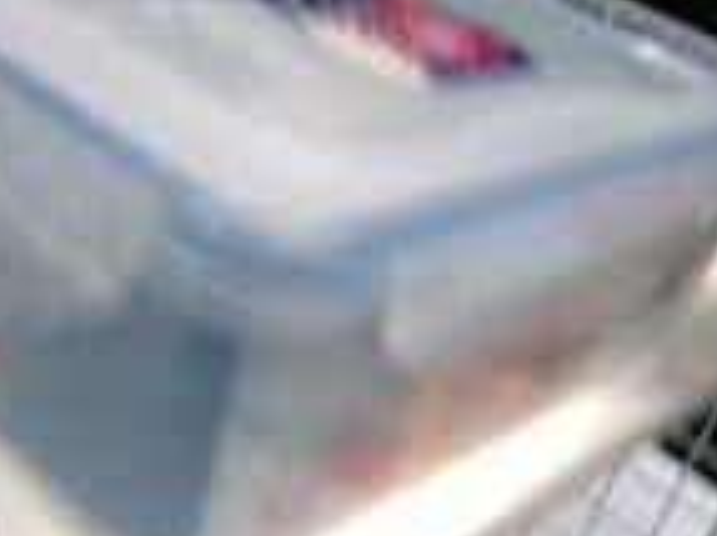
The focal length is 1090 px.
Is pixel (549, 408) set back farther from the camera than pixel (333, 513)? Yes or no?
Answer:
yes
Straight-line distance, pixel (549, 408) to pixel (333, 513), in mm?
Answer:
74 mm
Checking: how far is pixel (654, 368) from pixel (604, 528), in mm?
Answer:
283 mm
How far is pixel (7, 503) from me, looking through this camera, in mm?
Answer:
182 mm
